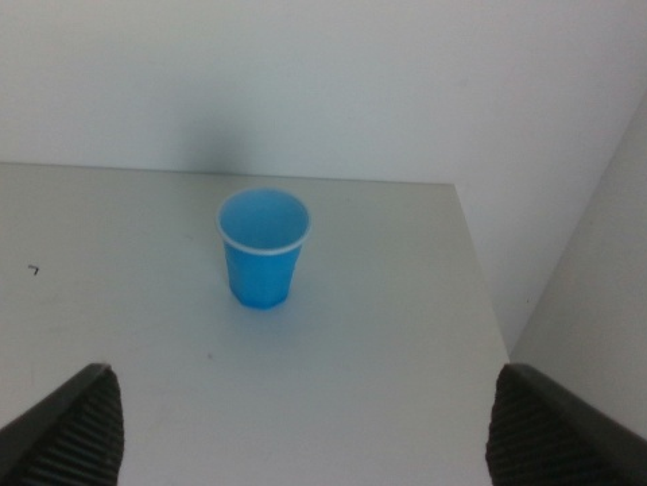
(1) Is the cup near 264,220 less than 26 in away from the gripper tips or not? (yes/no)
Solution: Yes.
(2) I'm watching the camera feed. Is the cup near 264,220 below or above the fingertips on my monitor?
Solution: Above.
